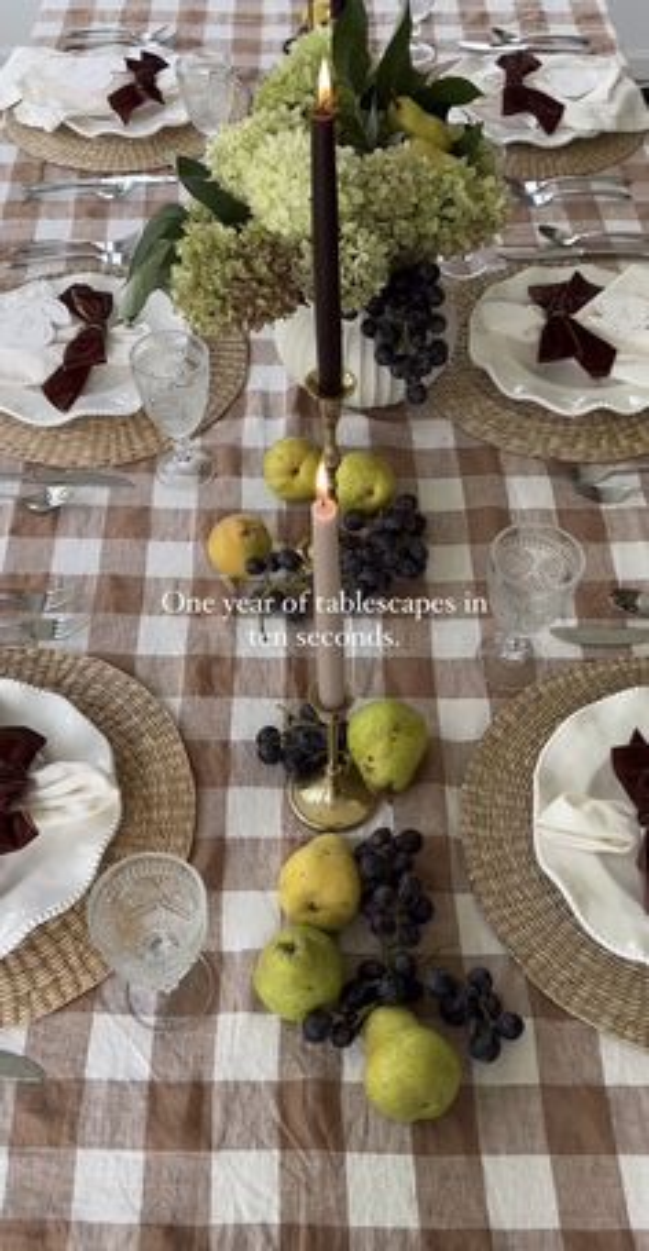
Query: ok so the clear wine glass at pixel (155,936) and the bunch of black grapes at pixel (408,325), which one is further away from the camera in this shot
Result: The bunch of black grapes
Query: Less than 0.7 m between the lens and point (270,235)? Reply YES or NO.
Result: NO
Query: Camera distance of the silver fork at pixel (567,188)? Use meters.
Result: 1.92 m
